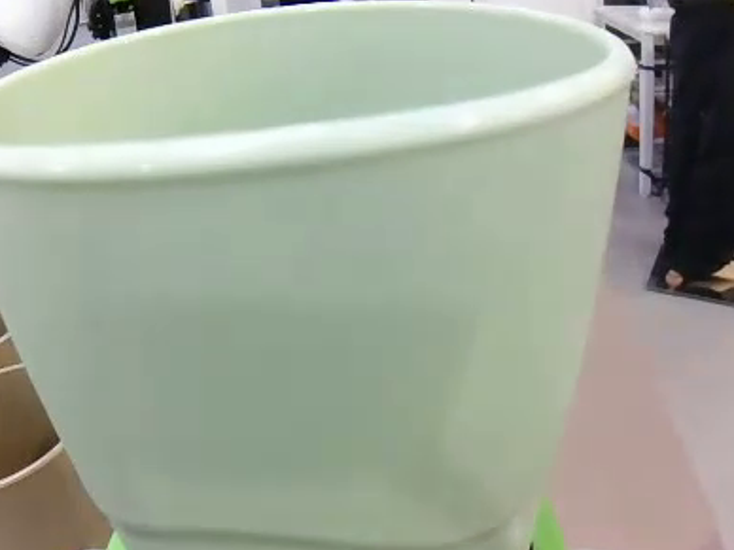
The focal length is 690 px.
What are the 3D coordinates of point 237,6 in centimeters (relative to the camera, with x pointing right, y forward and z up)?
(-69.8, 354.5, 148.5)

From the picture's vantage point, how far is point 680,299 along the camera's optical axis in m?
1.994

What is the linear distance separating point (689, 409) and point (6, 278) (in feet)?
5.839

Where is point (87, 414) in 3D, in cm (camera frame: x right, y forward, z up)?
(-2.8, 6.5, -1.4)

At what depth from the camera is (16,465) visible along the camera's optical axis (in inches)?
11.73

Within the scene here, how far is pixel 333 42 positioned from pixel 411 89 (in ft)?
0.050

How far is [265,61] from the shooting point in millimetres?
110

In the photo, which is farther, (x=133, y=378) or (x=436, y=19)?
(x=436, y=19)

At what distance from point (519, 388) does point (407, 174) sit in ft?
0.095

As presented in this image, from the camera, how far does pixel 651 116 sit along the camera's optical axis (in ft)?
8.336

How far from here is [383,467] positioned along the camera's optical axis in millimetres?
66

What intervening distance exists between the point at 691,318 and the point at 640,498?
1.733 meters

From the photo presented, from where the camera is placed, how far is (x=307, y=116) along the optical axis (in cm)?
11.4

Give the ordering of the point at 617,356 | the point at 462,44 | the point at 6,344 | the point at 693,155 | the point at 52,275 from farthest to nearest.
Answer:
the point at 693,155
the point at 617,356
the point at 6,344
the point at 462,44
the point at 52,275

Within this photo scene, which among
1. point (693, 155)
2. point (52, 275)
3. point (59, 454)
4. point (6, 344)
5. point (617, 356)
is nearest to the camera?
point (52, 275)

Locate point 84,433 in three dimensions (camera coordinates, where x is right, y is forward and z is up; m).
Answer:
(-0.030, 0.068, -0.017)

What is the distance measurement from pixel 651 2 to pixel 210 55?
7.503ft

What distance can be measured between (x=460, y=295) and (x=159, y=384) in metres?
0.028

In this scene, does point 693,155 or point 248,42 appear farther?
point 693,155

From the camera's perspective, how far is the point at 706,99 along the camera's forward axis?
5.898ft

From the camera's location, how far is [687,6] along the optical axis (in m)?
1.700

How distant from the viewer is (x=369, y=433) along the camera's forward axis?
2.48 inches

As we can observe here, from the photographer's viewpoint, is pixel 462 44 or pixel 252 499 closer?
pixel 252 499
